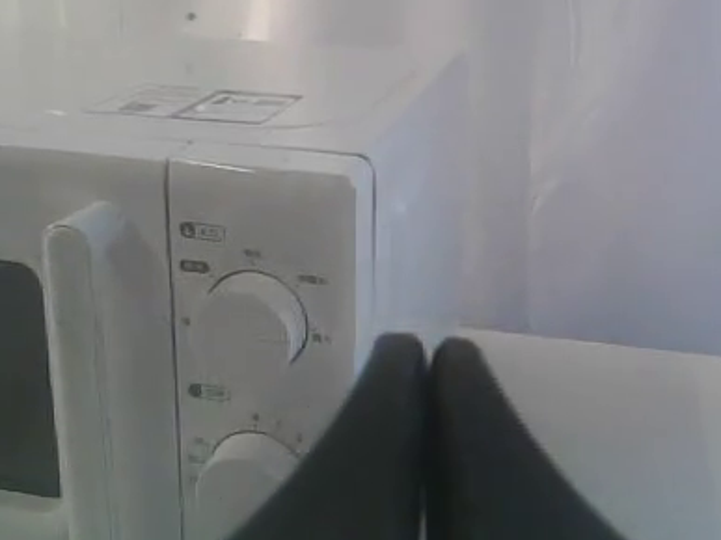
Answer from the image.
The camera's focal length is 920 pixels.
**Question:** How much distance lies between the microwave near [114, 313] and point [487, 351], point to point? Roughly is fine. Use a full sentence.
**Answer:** The estimated distance from point [487, 351] to the microwave near [114, 313] is 18 inches.

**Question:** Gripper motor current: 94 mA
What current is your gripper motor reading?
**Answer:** 94 mA

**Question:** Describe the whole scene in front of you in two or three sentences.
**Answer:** A white microwave with a vertical door handle and two round knobs stands on the left, with a label on its top. To its right are a plain white surface and a pale backdrop. My dark gripper fingers reach in from the bottom of the view.

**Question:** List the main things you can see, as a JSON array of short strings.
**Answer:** ["white microwave", "door handle", "upper control knob", "lower control knob", "label on top of the microwave", "dark gripper fingers"]

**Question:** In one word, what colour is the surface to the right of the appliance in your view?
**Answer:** White

